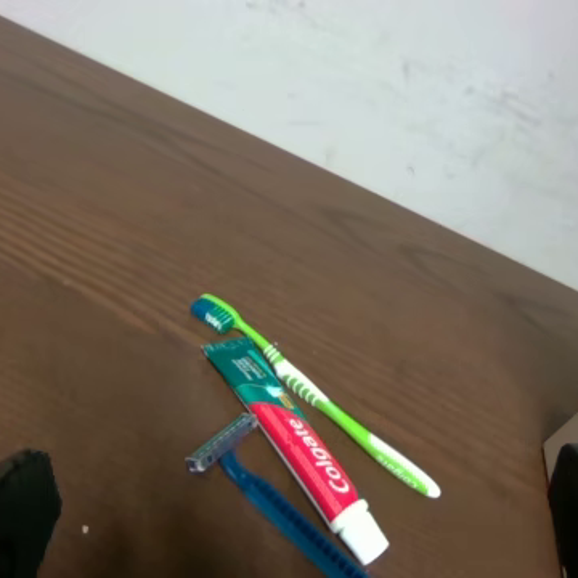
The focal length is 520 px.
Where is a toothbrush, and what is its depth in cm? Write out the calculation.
Pixel: (211, 307)
Edges: (197, 298), (439, 492)
Size in pixels = √((439 - 197)² + (492 - 298)²) = 310 px
Physical size ≈ 18.4 cm
Distance = focal length · physical size / size in pixels = 520 · 18.4 / 310 = 30.9 cm
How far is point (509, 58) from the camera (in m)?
0.495
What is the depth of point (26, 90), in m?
0.481
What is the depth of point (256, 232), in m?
0.441
